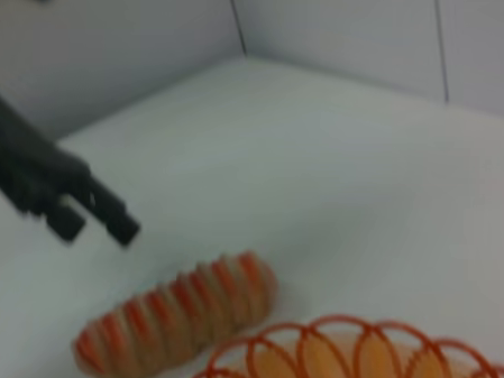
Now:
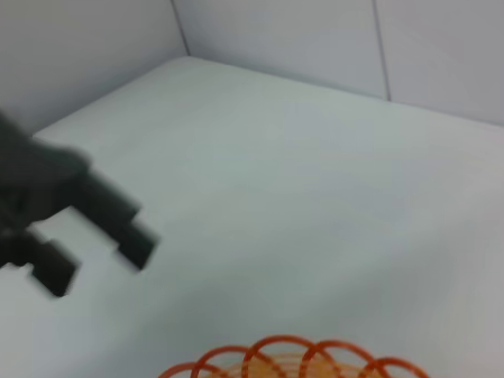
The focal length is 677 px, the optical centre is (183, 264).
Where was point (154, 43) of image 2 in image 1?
[210, 41]
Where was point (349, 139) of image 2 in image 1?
[404, 139]
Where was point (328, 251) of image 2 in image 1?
[381, 246]
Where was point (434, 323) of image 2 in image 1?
[487, 318]
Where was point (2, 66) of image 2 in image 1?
[63, 60]
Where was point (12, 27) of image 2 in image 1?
[74, 23]
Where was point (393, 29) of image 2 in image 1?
[453, 31]
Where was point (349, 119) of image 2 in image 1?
[405, 119]
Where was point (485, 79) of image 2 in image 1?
out of view
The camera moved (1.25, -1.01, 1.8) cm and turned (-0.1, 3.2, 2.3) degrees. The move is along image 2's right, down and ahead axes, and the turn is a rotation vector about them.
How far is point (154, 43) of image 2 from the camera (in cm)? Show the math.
Same point in image 1: (210, 41)
Lens distortion: small
Corrected for the turn = (210, 41) rotated by (0.1, -3.2, -2.3) degrees = (163, 40)
Disparity in x = 163 - 154 = 9 px, too small to triangulate
Depth ≈ 97.9 cm
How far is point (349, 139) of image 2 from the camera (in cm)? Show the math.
Same point in image 1: (404, 139)
Lens distortion: small
Corrected for the turn = (404, 139) rotated by (0.1, -3.2, -2.3) degrees = (358, 132)
Disparity in x = 358 - 349 = 9 px, too small to triangulate
Depth ≈ 62.1 cm
